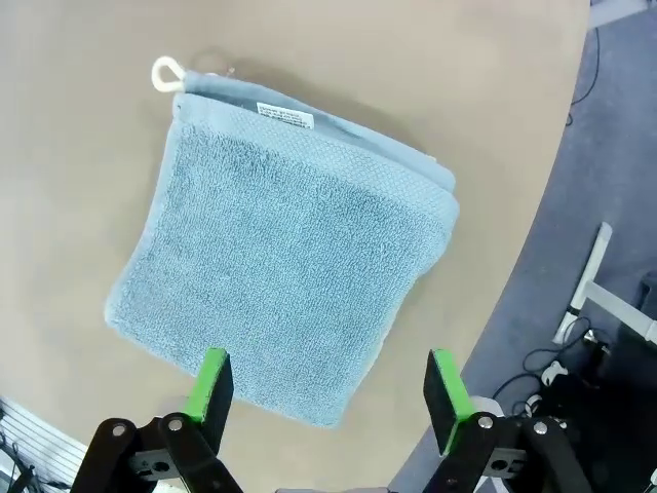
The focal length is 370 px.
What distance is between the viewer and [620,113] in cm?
101.9

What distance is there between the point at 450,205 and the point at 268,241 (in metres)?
0.103

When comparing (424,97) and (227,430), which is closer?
(424,97)

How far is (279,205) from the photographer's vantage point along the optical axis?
204 millimetres

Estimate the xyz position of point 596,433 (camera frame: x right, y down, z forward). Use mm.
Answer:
(952, 644, 970)

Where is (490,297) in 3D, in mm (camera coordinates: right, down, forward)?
(124, 34, 270)

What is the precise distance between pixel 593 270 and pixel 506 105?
1.277 meters

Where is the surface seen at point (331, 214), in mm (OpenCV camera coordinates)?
(0, -21, 200)

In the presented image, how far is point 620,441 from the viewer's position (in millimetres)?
864

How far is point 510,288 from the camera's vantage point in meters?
1.211

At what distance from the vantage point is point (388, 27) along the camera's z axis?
0.713 feet

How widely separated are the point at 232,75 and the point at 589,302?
1.516m

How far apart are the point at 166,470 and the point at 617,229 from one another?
1.579 m

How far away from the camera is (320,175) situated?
195 mm

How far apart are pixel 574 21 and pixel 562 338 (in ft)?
4.531

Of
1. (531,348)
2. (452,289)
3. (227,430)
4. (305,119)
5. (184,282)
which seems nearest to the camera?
(305,119)

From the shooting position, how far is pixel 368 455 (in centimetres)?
31.0

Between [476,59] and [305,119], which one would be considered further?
[476,59]

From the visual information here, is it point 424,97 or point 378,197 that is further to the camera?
point 424,97

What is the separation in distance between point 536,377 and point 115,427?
5.269ft

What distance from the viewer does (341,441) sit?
0.305m

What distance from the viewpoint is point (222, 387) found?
0.121 meters

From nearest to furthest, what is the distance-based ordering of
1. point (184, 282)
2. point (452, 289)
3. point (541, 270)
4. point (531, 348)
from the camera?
point (184, 282)
point (452, 289)
point (541, 270)
point (531, 348)
